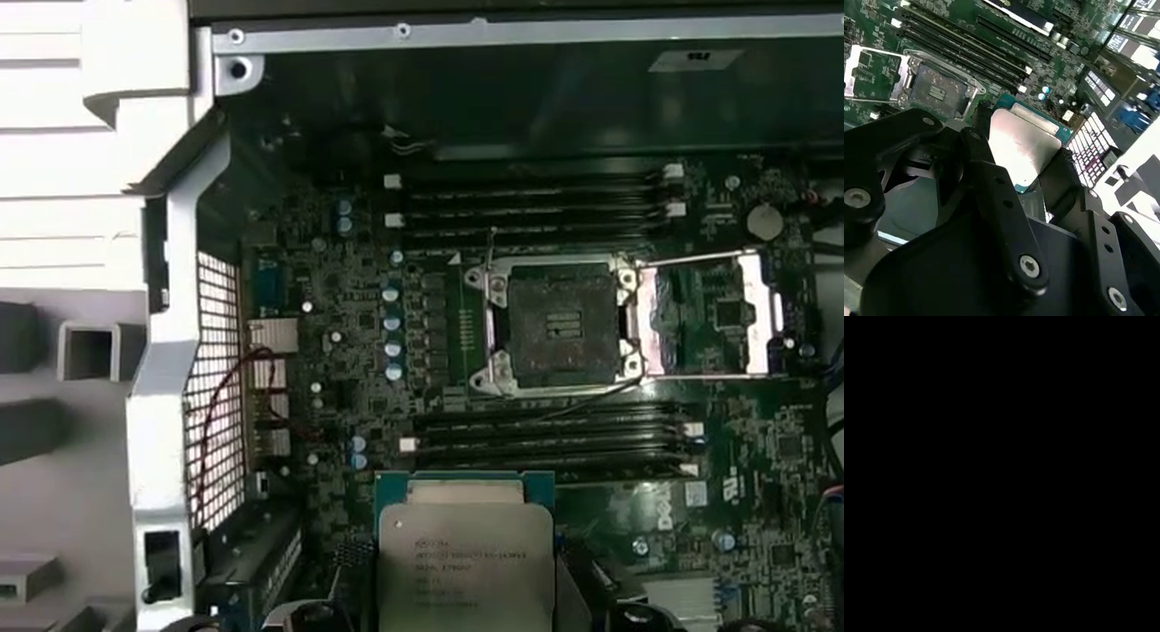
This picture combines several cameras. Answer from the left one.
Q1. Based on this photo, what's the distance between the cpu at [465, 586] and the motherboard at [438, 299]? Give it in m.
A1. 0.19 m.

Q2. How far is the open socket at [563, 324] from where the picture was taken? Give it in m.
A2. 0.33 m.

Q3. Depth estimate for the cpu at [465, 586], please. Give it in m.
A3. 0.15 m.

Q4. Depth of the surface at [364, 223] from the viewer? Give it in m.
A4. 0.33 m.

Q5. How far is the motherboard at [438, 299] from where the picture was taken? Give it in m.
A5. 0.33 m.

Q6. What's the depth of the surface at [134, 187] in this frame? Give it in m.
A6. 0.19 m.

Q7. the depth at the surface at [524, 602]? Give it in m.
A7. 0.15 m.

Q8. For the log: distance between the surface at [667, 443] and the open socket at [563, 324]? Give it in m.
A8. 0.08 m.

